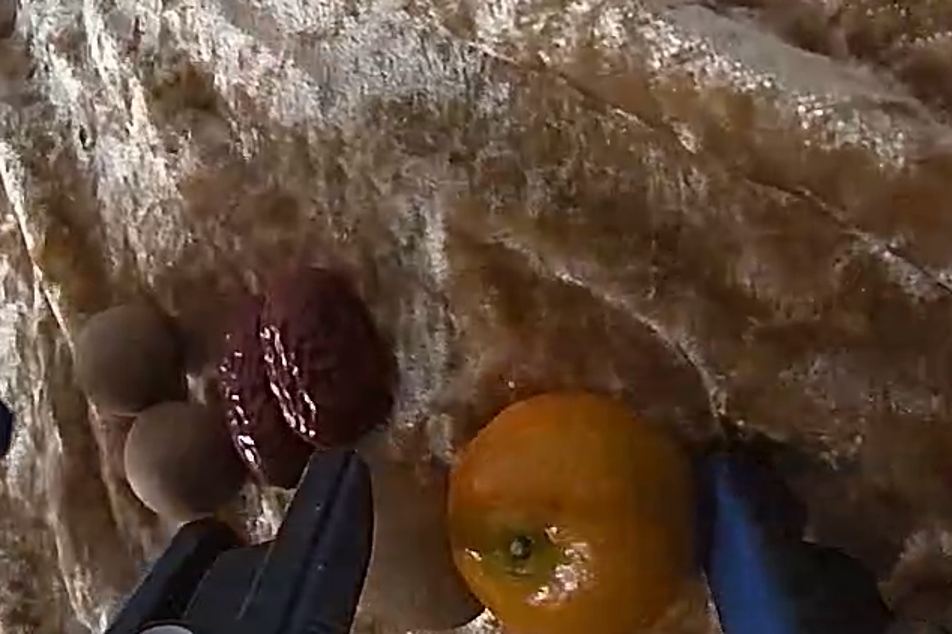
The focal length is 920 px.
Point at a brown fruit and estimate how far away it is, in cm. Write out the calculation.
Position in the image: (331, 368)
Edge pixels: (283, 277), (363, 437)
Span in the image = √((363 − 283)² + (437 − 277)²) = 179 px
Physical span ≈ 2.9 cm
Depth = focal length × physical span / span in the image = 920 × 2.9 / 179 = 14.9 cm
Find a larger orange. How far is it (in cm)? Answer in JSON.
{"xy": [572, 498], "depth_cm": 10.7}
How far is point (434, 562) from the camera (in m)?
0.13
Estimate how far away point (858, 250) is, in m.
0.10
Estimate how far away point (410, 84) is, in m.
0.14
